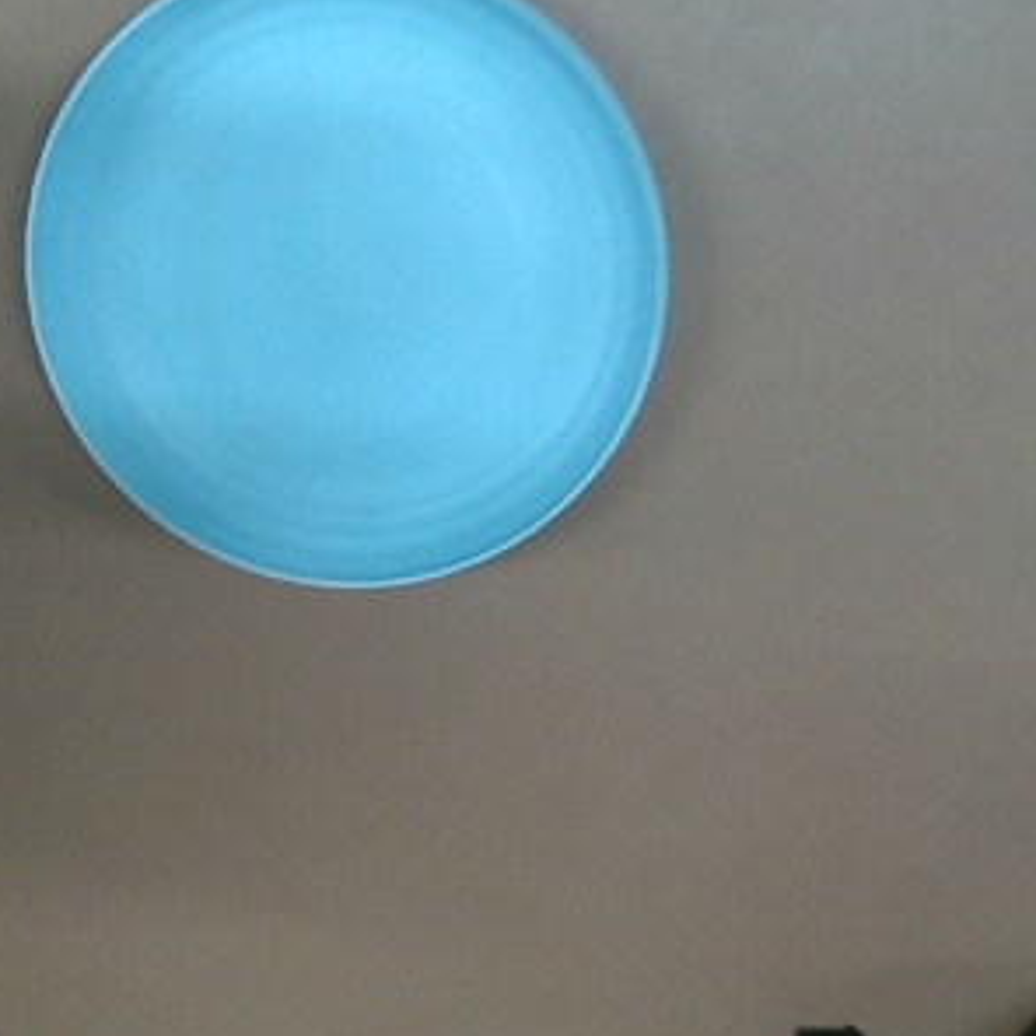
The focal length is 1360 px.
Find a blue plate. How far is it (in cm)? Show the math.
Position in the image: (351, 236)
Edge pixels: (29, 267), (663, 267)
Apparent size = 663 − 29 = 634 px
Physical size ≈ 20.3 cm
Distance from the camera = focal length × physical size / apparent size = 1360 × 20.3 / 634 = 43.5 cm
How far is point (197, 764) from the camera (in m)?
0.509
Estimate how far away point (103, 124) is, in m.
0.422
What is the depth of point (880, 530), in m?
0.474
